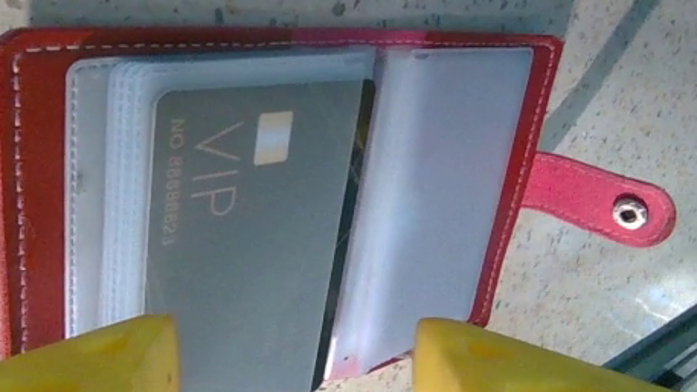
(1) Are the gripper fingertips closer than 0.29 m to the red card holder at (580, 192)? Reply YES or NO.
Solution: YES.
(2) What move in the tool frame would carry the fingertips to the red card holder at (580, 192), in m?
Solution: Move 0.09 m to the right, 0.03 m down and 0.09 m forward.
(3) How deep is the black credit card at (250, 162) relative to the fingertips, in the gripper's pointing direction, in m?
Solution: 0.03 m ahead.
